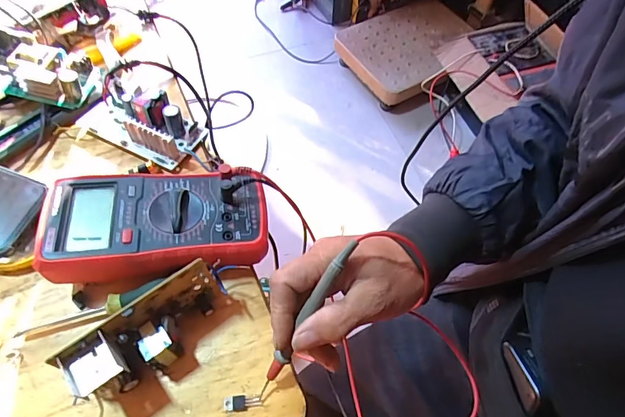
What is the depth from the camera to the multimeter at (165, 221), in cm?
35.0
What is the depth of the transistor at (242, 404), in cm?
31.3
